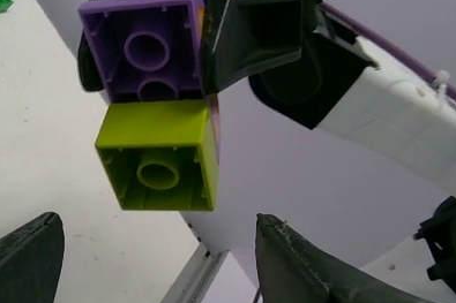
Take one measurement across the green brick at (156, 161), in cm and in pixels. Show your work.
Physical size ≈ 3.5 cm
Endpoints: (154, 103), (159, 210)
Size in pixels = √((159 − 154)² + (210 − 103)²) = 107 px
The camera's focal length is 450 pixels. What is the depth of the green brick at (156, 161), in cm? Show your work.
Depth = focal length × physical size / size in pixels = 450 × 3.5 / 107 = 14.7 cm
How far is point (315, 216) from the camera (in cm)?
74.7
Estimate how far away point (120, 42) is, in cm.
13.9
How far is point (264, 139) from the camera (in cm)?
73.5
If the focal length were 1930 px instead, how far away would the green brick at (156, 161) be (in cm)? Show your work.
Depth = focal length × physical size / size in pixels = 1930 × 3.5 / 107 = 63.1 cm
